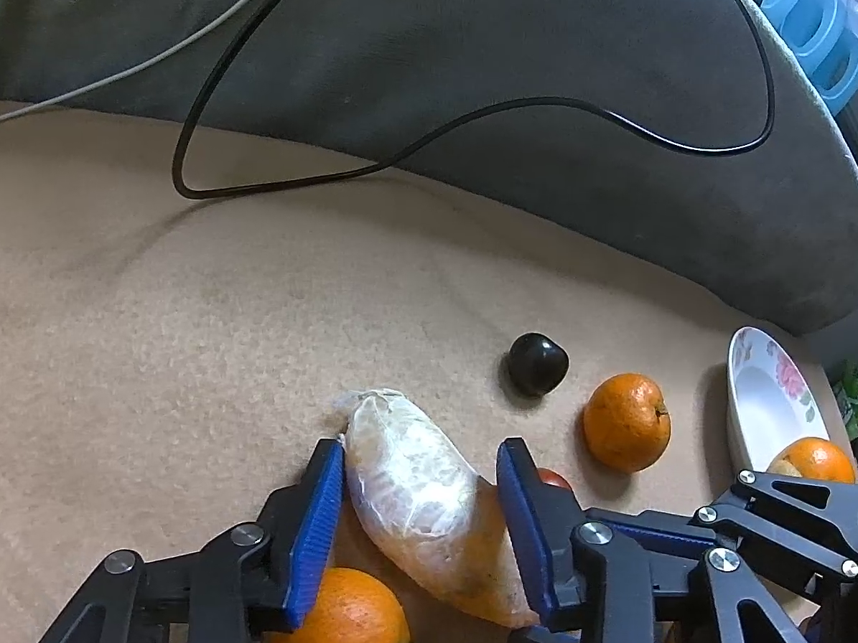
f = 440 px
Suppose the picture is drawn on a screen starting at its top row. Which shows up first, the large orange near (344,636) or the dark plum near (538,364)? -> the dark plum
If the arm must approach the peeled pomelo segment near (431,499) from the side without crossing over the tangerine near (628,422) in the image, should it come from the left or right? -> left
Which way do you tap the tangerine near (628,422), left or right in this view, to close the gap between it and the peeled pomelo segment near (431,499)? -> left
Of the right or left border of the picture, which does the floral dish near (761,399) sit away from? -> left
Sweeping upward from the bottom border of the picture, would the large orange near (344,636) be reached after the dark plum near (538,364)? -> no
